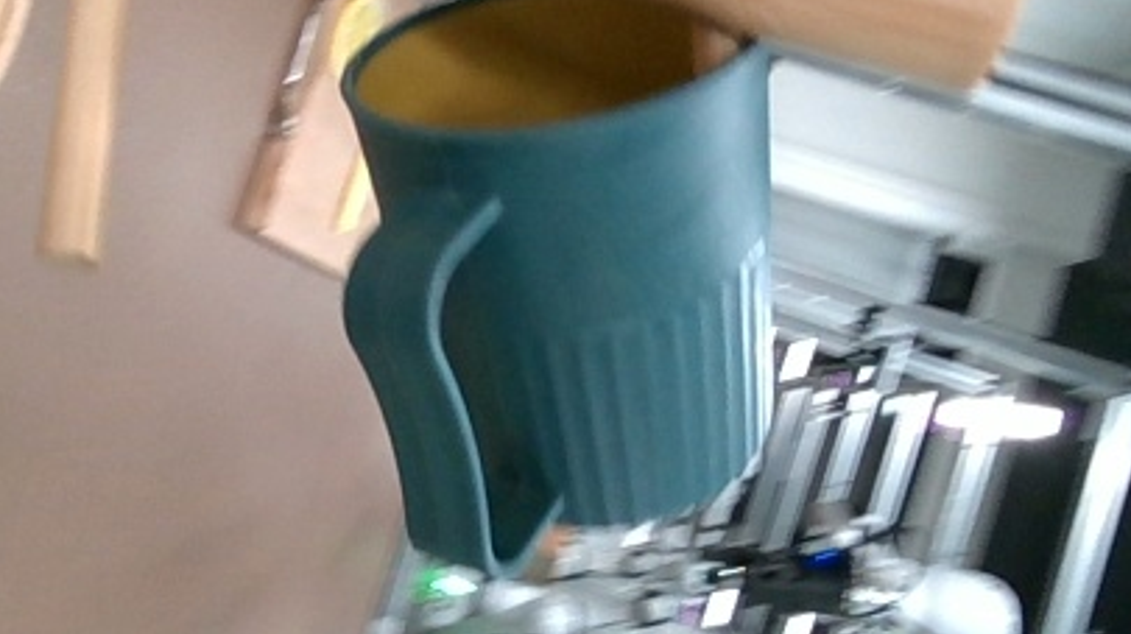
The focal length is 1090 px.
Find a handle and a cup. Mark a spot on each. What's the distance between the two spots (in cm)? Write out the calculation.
Handle: at (397, 280), depth ~ 17.2 cm
Cup: at (559, 319), depth ~ 18.2 cm
Difference in the image plane ~ 2.7 cm
Depth difference = 18.2 - 17.2 = 1.0 cm
Distance = sqrt(difference in the image plane**2 + depth difference**2) = sqrt(2.7**2 + 1.0**2) = 2.9 cm
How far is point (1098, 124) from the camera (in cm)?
77.5
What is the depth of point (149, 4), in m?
0.50
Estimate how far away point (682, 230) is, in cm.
17.6
